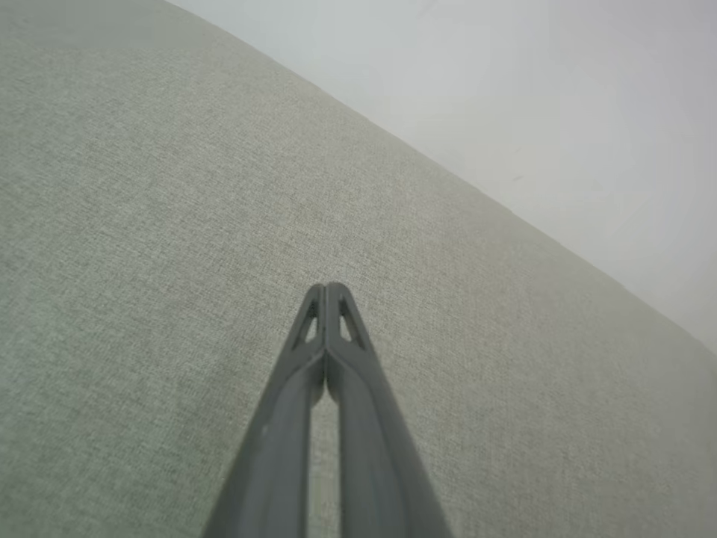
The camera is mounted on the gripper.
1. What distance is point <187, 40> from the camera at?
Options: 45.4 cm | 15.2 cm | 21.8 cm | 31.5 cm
31.5 cm
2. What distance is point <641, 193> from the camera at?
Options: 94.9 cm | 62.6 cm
62.6 cm
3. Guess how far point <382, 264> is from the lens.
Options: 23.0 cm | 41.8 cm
23.0 cm
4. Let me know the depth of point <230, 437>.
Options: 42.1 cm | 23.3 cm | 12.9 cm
12.9 cm
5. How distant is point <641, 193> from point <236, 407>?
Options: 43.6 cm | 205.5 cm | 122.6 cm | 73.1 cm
73.1 cm
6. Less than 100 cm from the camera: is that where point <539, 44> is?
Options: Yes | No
Yes
